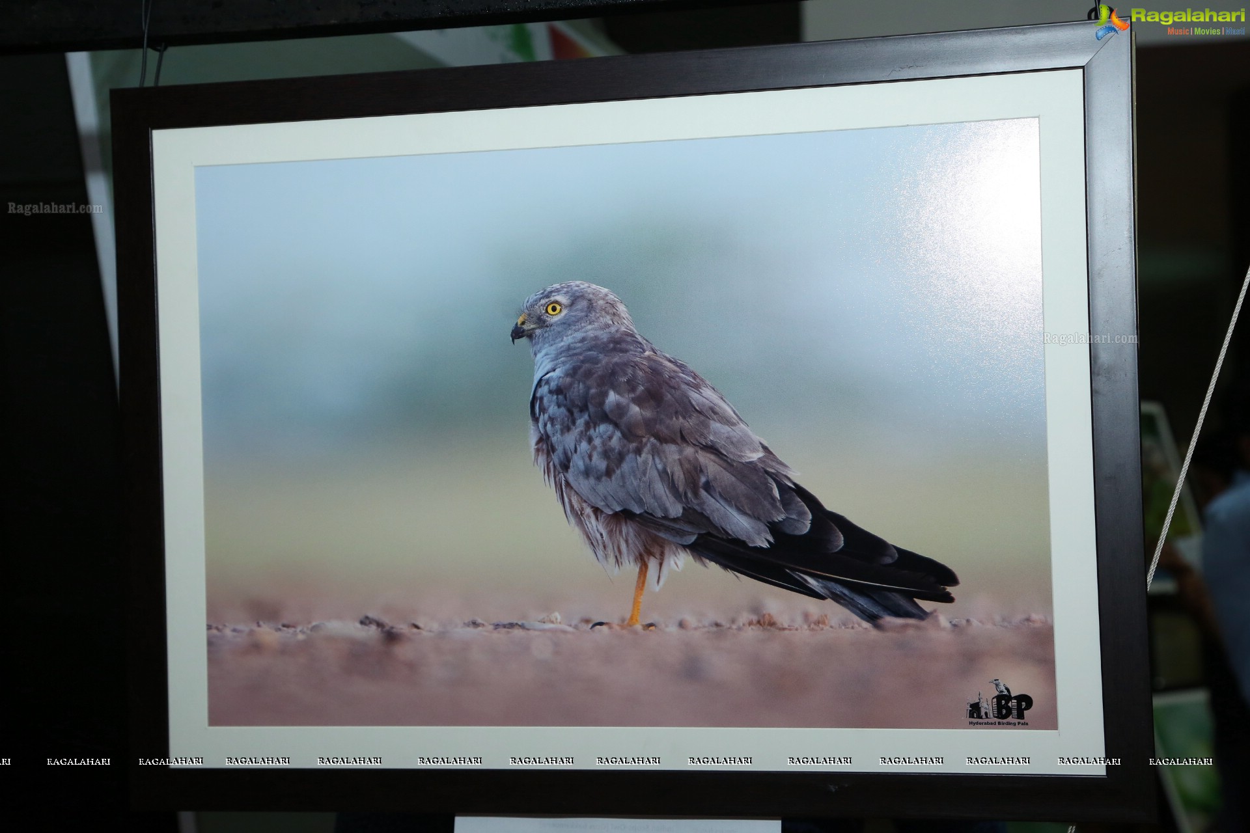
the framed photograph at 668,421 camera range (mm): 801
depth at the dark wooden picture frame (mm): 796
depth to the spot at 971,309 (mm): 777
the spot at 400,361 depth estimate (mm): 818
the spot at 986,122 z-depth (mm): 774
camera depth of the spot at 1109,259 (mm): 759
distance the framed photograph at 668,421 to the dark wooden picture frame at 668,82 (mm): 305
